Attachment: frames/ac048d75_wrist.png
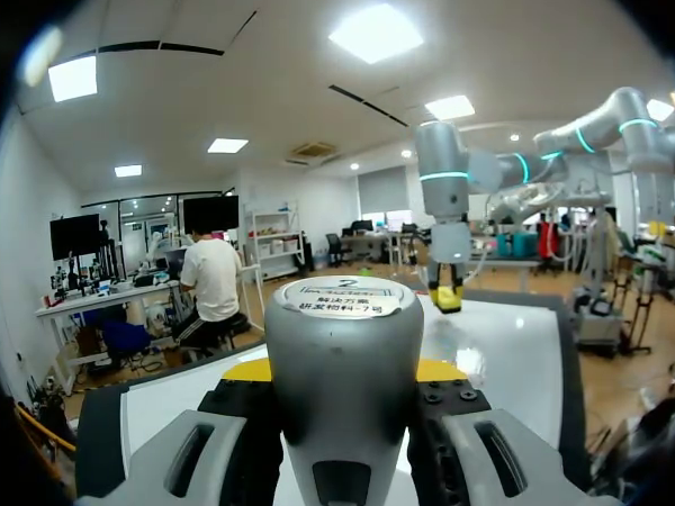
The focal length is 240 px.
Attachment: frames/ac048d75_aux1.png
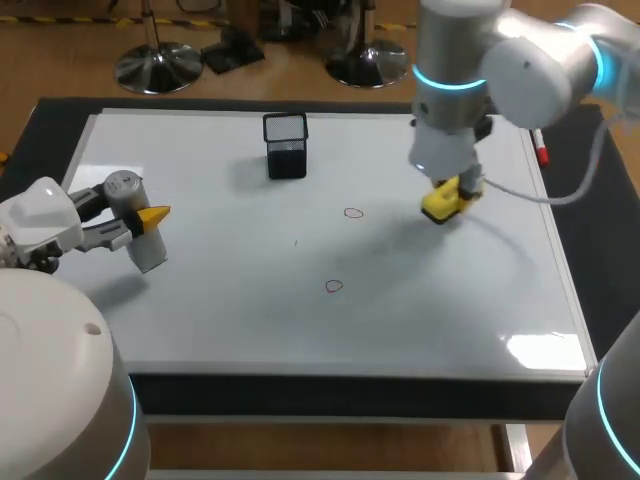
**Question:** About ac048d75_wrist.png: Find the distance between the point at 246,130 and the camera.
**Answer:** 3.12m

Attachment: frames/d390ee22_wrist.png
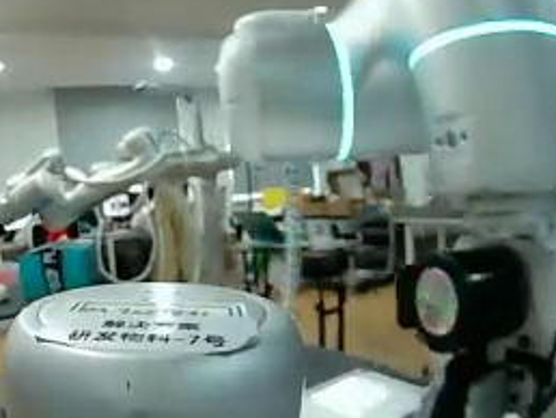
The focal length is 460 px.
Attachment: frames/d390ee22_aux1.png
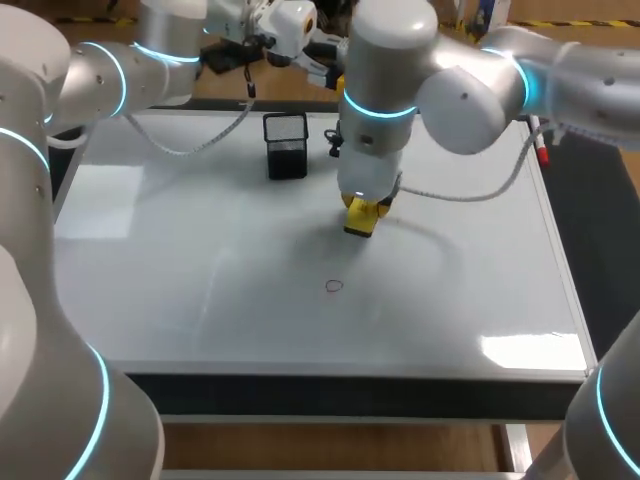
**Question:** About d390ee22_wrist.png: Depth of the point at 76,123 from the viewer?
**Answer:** 4.68m

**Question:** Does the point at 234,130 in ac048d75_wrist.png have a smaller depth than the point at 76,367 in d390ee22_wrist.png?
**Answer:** no

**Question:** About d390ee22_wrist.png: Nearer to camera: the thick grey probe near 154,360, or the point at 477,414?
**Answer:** the thick grey probe near 154,360

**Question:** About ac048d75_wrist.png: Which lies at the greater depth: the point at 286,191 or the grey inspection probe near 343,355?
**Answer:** the point at 286,191

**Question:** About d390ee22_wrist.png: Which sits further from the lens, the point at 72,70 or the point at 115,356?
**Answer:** the point at 72,70

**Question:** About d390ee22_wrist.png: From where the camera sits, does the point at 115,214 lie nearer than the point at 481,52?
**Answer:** no

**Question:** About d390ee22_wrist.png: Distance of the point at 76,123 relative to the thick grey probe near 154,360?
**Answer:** 5.21m

